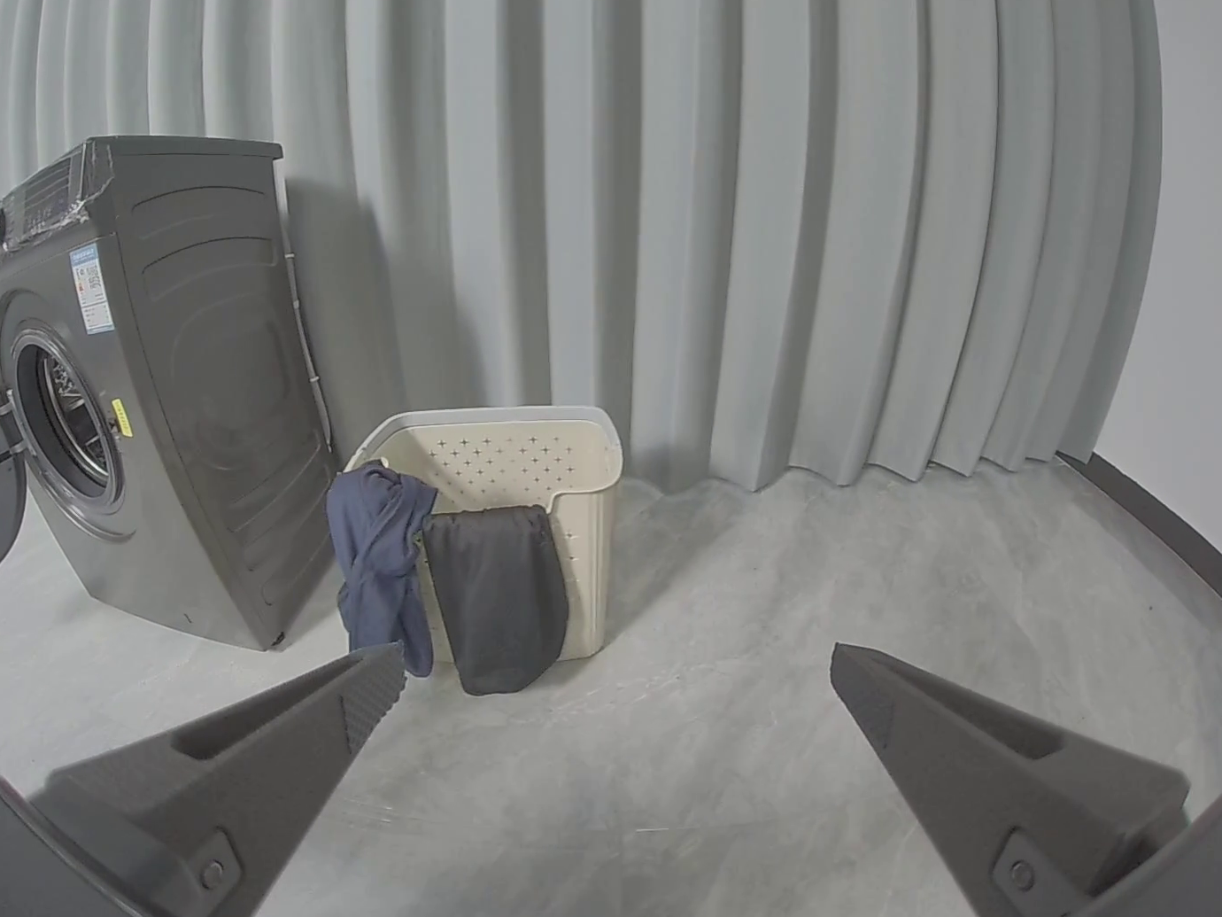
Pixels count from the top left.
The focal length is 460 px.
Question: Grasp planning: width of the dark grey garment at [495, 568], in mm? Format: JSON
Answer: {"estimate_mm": 165}

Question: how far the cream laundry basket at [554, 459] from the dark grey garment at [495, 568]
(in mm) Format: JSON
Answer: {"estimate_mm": 286}

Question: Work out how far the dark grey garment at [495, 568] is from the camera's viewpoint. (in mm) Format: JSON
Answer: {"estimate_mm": 540}

